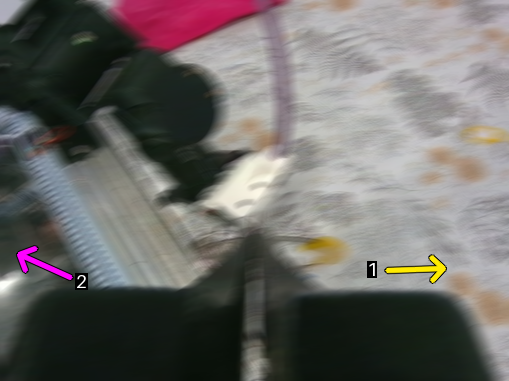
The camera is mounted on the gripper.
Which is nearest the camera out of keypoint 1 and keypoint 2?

Keypoint 1

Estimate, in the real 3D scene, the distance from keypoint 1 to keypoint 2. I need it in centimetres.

About 98.2 cm

